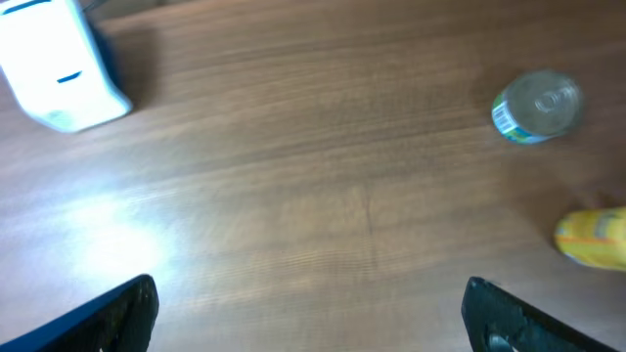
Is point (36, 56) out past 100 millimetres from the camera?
Yes
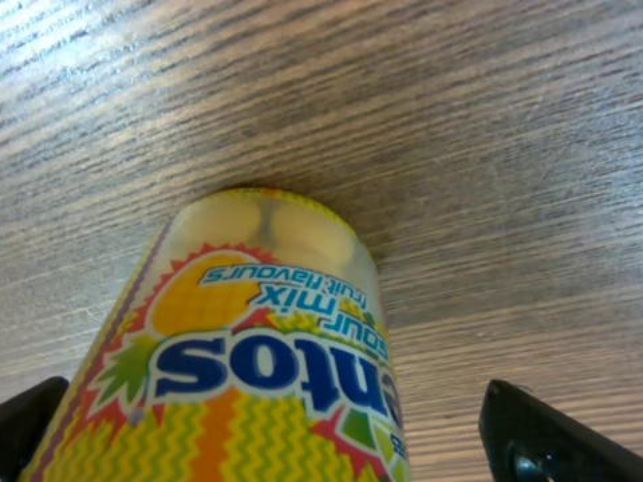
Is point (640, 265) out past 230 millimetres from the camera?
No
